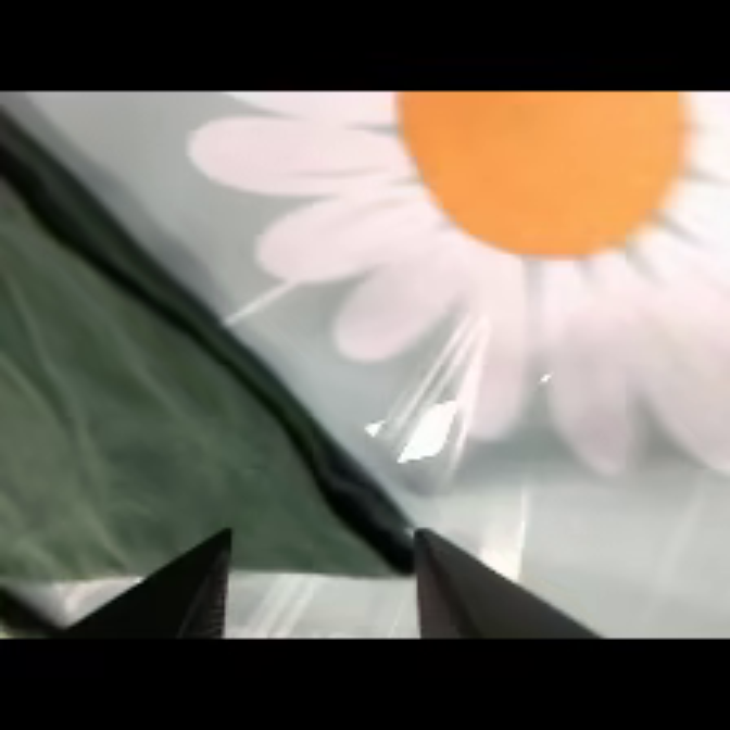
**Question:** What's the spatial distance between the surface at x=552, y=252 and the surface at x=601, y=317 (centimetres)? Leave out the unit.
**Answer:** 1.4

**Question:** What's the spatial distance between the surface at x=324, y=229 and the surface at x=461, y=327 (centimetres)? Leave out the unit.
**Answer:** 3.2

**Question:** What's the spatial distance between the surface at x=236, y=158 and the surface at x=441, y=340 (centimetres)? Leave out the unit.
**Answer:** 5.2

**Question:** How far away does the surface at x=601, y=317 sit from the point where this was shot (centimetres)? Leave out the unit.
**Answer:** 12.4

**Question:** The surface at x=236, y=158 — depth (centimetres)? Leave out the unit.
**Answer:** 13.9

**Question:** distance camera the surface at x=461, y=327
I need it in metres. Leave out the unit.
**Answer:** 0.141

